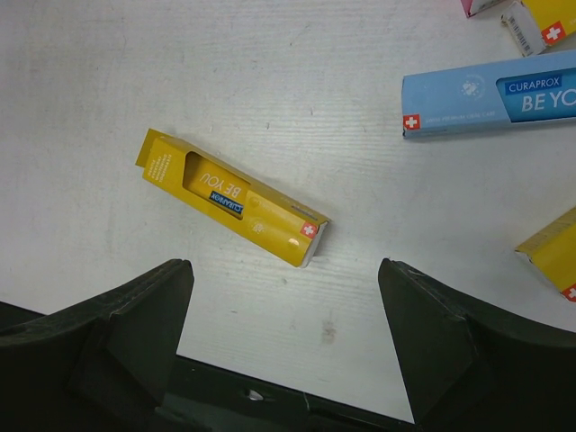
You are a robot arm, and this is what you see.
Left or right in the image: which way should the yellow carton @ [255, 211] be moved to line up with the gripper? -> right
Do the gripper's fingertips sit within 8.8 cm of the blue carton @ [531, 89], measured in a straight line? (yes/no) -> no
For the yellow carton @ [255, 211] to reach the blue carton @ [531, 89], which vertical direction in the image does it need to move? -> up
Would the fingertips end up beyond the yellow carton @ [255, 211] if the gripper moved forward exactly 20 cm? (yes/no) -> yes
